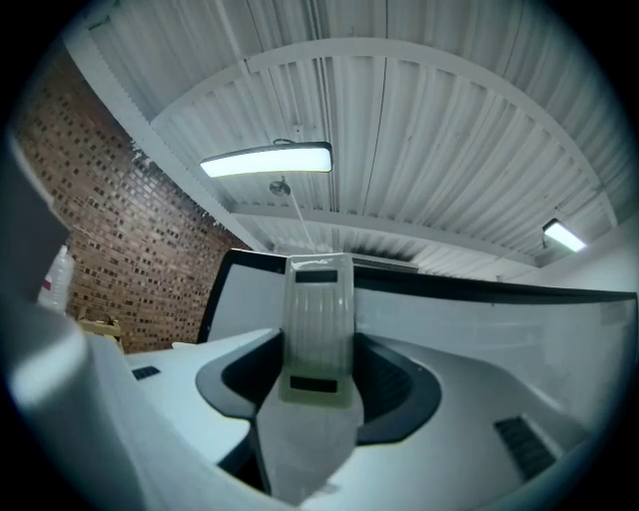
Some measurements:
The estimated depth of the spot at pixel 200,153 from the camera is 141.3 centimeters.
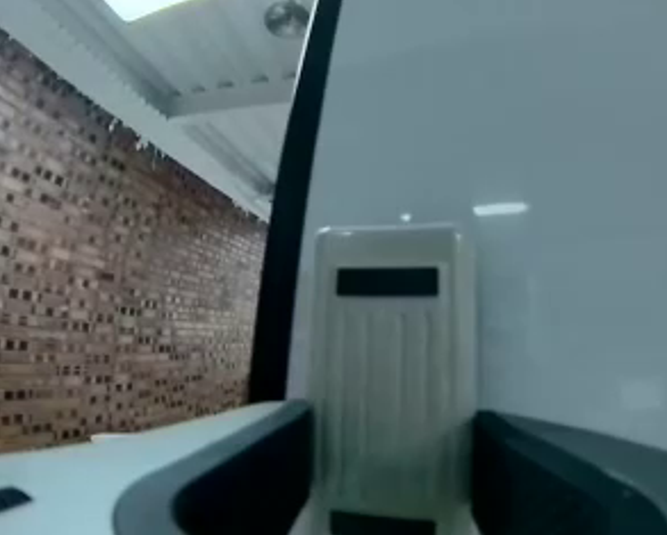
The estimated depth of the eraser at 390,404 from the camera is 9.7 centimeters.
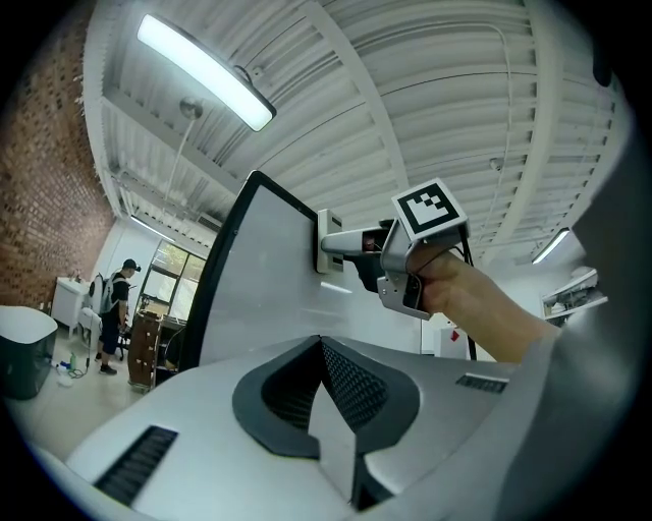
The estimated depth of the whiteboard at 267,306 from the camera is 17.5 centimeters.
